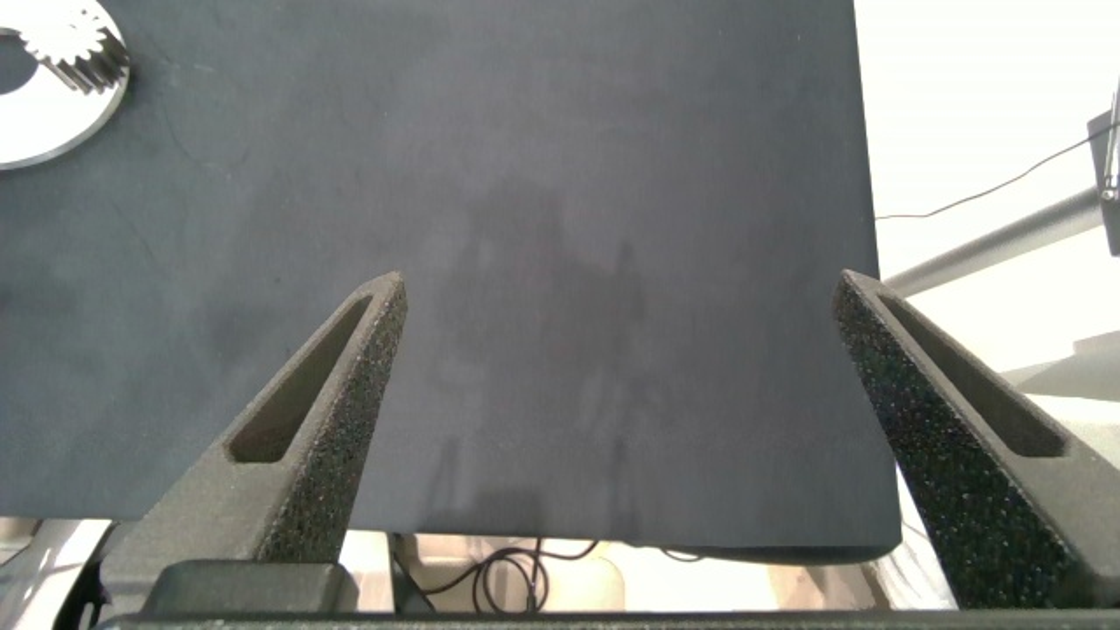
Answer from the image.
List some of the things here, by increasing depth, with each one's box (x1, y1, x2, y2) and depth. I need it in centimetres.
white gear: [19, 0, 130, 93], 33.9 cm
white ring: [0, 0, 130, 170], 34.3 cm

